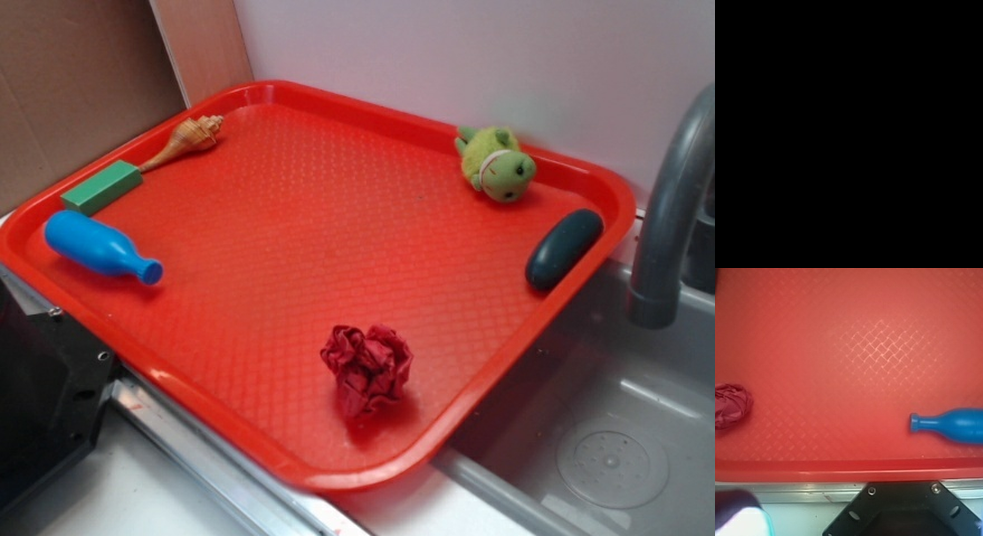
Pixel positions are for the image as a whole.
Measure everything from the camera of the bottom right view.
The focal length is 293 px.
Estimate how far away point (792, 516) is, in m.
0.284
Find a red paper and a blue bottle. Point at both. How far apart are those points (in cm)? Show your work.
Red paper: pixel (721, 407), depth: about 24.7 cm
Blue bottle: pixel (971, 426), depth: about 27.4 cm
Gap in the image plane: about 22.4 cm
Depth gap = 27.4 - 24.7 = 2.7 cm
Distance = sqrt(gap in the image plane^2 + depth gap^2) = sqrt(22.4^2 + 2.7^2) = 22.6 cm
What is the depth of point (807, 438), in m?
0.288
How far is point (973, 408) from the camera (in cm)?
29.3
